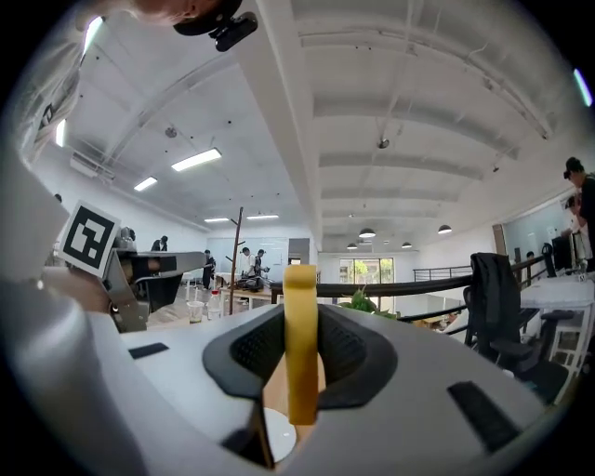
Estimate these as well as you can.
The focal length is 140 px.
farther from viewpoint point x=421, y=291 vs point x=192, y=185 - Point x=192, y=185.
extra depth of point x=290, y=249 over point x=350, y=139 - 3.30 m.
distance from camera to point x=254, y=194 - 5.05 m.
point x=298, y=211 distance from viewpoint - 6.12 m.
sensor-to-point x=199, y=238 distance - 6.01 m.
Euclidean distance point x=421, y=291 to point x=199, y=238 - 7.77 m.
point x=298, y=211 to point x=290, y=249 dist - 1.70 m.
